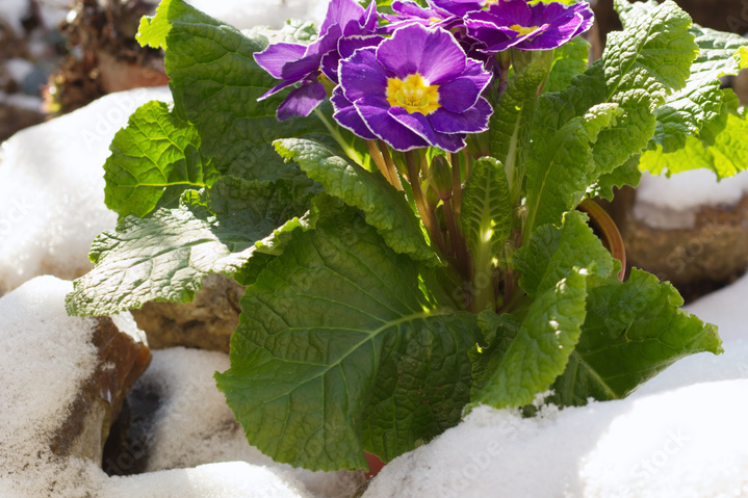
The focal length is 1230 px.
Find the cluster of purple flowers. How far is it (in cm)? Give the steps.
Pixel: (422, 56)
Opposite edges: (263, 97), (585, 3)
Apparent span = √((585 - 263)² + (97 - 3)²) = 335 px
True span ≈ 9.4 cm
Depth = focal length × true span / apparent span = 1230 × 9.4 / 335 = 34.5 cm
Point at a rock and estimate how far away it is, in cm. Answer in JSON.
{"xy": [15, 377], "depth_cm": 39.5}
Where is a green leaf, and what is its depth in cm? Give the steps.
Pixel: (344, 352)
Opposite edges: (324, 469), (367, 226)
Apparent span = √((367 - 324)² + (469 - 226)²) = 247 px
True span ≈ 7.1 cm
Depth = focal length × true span / apparent span = 1230 × 7.1 / 247 = 35.4 cm
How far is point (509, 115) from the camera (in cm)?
36.8
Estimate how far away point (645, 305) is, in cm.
35.2
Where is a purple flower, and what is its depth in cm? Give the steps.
Pixel: (413, 90)
Opposite edges: (334, 90), (484, 90)
Apparent span = 484 - 334 = 150 px
True span ≈ 4.1 cm
Depth = focal length × true span / apparent span = 1230 × 4.1 / 150 = 33.6 cm
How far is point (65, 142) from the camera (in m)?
0.53
